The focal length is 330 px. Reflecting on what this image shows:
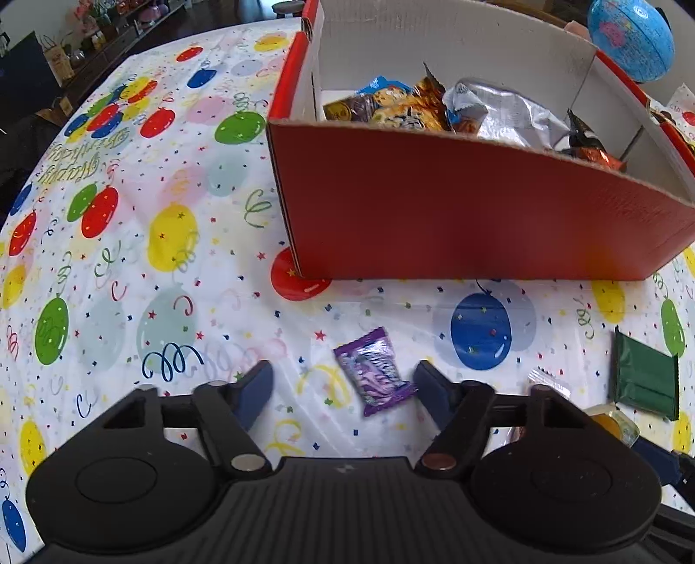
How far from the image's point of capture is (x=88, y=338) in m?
0.167

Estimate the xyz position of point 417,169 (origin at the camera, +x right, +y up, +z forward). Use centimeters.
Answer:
(2.4, 3.9, 10.0)

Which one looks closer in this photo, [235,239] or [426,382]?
[426,382]

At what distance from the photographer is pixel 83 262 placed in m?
0.191

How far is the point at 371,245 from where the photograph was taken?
15.0 cm

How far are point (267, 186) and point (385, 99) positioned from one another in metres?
0.106

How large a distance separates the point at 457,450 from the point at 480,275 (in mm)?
137

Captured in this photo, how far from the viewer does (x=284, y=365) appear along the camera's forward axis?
0.165 meters

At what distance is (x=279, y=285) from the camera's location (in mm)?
184

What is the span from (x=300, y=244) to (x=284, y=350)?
5.7 cm

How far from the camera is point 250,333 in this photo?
6.76 inches

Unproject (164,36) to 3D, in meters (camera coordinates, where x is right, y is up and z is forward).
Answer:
(-1.743, 2.458, 2.065)

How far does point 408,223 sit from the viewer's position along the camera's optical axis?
0.430 feet

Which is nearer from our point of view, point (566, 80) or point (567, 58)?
point (567, 58)

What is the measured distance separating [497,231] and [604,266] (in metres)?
0.108

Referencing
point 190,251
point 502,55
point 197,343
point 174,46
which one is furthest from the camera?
point 174,46

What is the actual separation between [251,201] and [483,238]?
149 millimetres

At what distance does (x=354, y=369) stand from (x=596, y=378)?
159mm

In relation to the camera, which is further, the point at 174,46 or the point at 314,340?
the point at 174,46

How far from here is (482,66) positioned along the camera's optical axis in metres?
0.233

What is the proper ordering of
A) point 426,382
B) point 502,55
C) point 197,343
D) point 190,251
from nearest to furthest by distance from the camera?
1. point 426,382
2. point 197,343
3. point 190,251
4. point 502,55

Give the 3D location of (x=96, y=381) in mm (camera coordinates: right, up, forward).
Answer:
(-157, -58, 156)

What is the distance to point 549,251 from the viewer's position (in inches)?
5.85
